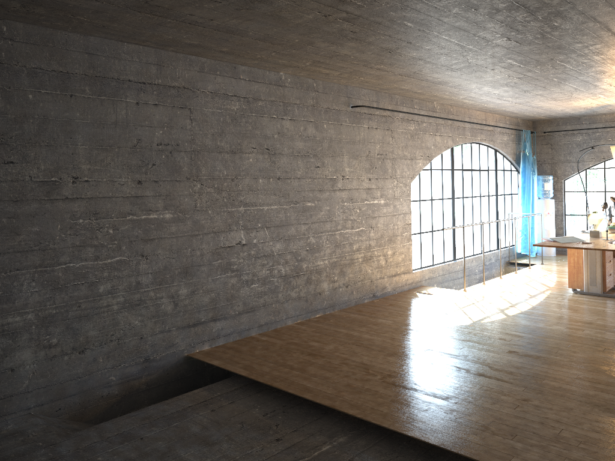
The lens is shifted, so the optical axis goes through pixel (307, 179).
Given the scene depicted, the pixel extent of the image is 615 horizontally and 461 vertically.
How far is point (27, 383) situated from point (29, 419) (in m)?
0.23

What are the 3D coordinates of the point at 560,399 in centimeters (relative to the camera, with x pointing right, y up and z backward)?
(161, -141, -338)

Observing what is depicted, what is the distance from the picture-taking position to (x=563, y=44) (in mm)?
4380

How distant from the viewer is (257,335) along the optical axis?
495cm

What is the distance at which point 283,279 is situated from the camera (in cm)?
525

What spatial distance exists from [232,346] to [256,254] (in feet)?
2.80

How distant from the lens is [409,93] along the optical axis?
6653 millimetres

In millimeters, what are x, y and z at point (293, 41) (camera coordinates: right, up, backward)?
(-105, 1071, -4116)

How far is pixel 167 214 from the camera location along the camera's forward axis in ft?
14.1

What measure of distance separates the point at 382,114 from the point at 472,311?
252 centimetres

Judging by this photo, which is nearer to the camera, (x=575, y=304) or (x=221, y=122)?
(x=221, y=122)

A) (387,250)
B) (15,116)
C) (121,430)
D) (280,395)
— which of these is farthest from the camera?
(387,250)

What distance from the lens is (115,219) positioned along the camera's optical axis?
13.1ft

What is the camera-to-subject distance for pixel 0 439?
124 inches

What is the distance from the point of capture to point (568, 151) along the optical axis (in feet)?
31.9

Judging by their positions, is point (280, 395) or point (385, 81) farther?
point (385, 81)

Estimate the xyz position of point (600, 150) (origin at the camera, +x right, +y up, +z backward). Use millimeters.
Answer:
(5170, 505, -9341)

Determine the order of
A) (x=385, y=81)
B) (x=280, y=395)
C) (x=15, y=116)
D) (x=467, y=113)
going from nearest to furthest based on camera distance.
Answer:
(x=15, y=116) → (x=280, y=395) → (x=385, y=81) → (x=467, y=113)

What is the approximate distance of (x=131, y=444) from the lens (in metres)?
3.06

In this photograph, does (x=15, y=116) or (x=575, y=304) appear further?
(x=575, y=304)

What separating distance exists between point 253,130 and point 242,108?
0.76ft

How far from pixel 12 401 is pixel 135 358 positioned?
0.87 meters

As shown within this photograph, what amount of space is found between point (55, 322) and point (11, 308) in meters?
0.31
